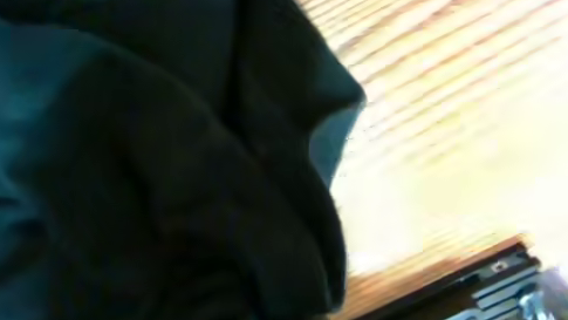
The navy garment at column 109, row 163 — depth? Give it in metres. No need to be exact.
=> About 0.15 metres from the camera.
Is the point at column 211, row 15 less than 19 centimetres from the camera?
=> Yep
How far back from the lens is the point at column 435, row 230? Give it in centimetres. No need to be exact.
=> 24 centimetres.
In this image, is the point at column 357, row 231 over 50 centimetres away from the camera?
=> Nope
